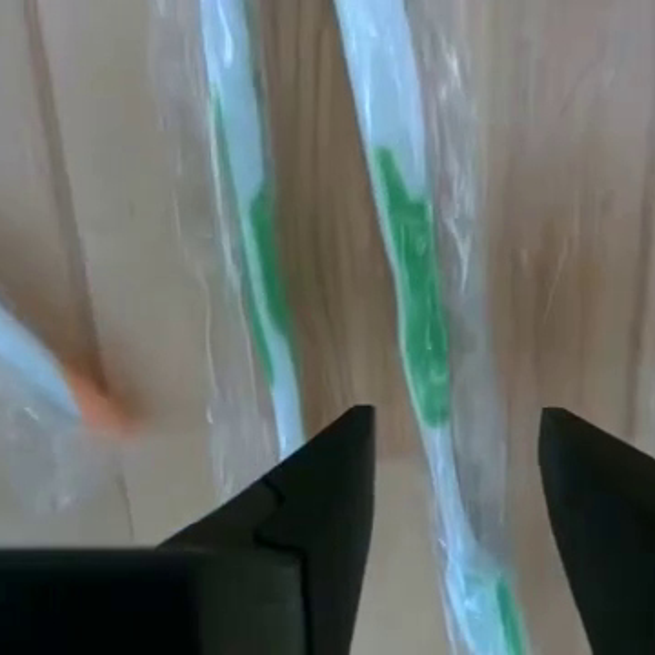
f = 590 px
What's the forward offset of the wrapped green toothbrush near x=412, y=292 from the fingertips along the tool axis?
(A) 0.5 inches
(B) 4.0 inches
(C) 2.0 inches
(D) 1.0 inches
(D)
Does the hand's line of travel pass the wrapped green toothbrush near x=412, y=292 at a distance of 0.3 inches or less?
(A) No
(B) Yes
(A)
